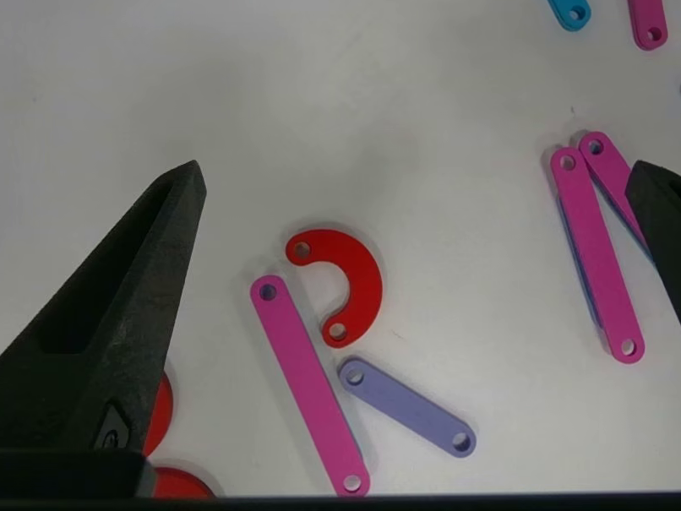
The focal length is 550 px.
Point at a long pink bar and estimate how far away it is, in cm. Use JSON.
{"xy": [587, 229], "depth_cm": 31.7}
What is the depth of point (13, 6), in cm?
31.8
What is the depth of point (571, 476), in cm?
31.4
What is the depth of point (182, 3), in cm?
32.4
